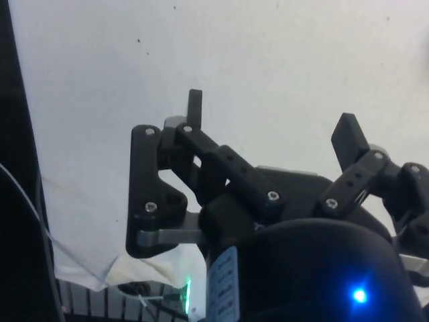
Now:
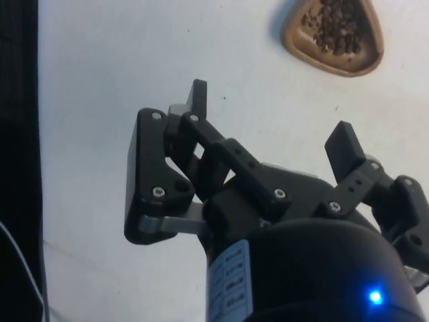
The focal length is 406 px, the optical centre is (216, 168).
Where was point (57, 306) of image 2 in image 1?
[62, 240]
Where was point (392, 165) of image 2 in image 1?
[339, 59]
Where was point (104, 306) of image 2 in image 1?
[106, 236]
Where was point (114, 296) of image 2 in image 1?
[113, 225]
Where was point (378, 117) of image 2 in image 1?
[318, 11]
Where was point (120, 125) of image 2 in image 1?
[89, 46]
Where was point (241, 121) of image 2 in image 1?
[195, 30]
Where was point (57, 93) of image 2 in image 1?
[29, 20]
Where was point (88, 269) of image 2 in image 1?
[85, 199]
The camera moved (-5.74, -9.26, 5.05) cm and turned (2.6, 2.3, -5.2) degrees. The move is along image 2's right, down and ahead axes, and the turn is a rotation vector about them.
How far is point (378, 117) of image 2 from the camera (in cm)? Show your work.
Match in image 1: (318, 11)
Lens distortion: small
Corrected for the turn = (318, 11) rotated by (-2.6, -2.3, 5.2) degrees = (312, 42)
Shift in y = 42 − 117 = -75 px
Pixels from centre = 42 − 168 = -126 px
Depth = (focal length × move down − pixels from centre × move ahead) / shift = (406 × (-9.26) − (-126) × 5.05) / (-75) = (-3759.56 − (-636.3)) / (-75) = -3123.26 / (-75) = 41.6 cm
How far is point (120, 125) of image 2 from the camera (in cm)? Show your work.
Match in image 1: (89, 46)
Lens distortion: small
Corrected for the turn = (89, 46) rotated by (-2.6, -2.3, 5.2) degrees = (84, 53)
Shift in y = 53 − 125 = -72 px
Pixels from centre = 53 − 168 = -115 px
Depth = (focal length × move down − pixels from centre × move ahead) / shift = (406 × (-9.26) − (-115) × 5.05) / (-72) = (-3759.56 − (-580.75)) / (-72) = -3178.81 / (-72) = 44.2 cm
